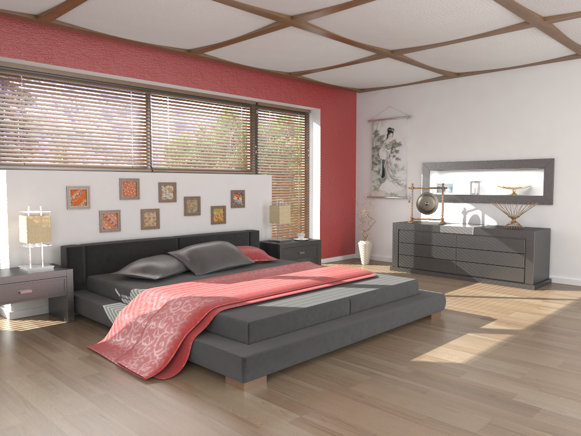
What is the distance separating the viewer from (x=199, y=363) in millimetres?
2884

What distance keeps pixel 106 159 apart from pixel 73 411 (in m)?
2.96

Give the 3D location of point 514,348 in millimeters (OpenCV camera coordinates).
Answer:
(1483, 864, 3325)

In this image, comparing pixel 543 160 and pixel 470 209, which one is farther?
pixel 470 209

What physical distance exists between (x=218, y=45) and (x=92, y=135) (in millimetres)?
1464

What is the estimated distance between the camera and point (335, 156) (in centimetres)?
705

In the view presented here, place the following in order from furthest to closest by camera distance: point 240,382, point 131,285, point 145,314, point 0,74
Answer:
point 0,74 > point 131,285 > point 145,314 > point 240,382

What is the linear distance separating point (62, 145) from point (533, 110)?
4.94m

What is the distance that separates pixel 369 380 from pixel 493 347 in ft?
3.54

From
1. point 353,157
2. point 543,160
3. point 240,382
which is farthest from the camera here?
point 353,157

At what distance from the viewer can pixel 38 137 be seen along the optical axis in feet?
14.4

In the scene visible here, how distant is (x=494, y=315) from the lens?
165 inches

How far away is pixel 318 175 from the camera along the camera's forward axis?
6861 mm

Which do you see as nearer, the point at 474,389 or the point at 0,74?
the point at 474,389

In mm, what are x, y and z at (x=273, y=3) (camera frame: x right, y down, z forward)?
(-122, -1508, 3534)

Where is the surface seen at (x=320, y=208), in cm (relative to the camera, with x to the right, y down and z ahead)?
(41, -13, 687)

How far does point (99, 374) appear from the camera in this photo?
2868 millimetres

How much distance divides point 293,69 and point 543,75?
2.76 m

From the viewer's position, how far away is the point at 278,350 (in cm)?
278

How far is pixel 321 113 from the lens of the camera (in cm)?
679

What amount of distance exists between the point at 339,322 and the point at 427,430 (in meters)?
1.11

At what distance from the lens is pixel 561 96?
17.8 ft
